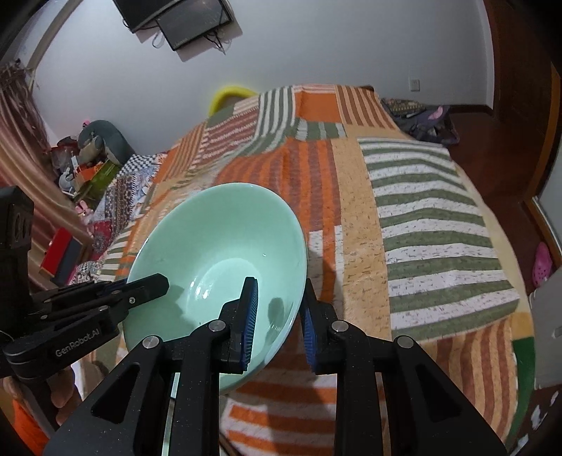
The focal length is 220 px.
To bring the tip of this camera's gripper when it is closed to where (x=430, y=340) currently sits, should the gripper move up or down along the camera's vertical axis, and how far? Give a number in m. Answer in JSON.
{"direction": "down", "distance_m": 0.038}

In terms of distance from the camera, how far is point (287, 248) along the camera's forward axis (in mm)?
137

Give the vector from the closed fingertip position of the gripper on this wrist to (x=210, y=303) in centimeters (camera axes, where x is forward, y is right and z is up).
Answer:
(3.5, -5.3, -2.1)

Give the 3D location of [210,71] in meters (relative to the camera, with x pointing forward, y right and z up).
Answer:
(1.041, -0.406, 1.021)

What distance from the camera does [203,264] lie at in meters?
0.182

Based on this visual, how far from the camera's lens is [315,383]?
0.414 ft

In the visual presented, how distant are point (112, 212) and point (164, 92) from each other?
916 mm

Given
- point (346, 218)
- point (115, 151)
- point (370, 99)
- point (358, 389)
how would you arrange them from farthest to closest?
1. point (115, 151)
2. point (370, 99)
3. point (346, 218)
4. point (358, 389)

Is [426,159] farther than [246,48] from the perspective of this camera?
No

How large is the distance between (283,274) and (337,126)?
1.205 ft

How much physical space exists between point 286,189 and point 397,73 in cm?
152.4

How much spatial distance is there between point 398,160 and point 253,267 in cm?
20.0

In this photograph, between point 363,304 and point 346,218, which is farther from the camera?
point 346,218

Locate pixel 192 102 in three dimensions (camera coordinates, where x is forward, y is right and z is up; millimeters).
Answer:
(1205, -560, 884)

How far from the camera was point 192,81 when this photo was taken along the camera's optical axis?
3.555ft

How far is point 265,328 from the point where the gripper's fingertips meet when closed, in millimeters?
26

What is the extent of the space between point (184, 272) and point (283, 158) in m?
0.189

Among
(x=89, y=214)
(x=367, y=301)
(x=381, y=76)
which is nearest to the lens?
(x=367, y=301)

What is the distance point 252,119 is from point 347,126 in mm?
271

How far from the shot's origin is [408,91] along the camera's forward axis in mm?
1090

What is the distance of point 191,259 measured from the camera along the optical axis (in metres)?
0.181

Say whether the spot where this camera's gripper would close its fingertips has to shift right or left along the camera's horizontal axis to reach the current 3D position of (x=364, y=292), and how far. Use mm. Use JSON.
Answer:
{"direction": "right", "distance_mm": 67}

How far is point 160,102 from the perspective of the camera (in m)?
1.164

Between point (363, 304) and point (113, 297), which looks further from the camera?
point (363, 304)

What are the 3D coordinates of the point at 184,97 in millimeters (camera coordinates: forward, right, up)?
(1166, -607, 917)

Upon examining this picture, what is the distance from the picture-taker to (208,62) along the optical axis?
39.13 inches

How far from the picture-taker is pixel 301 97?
1.625 feet
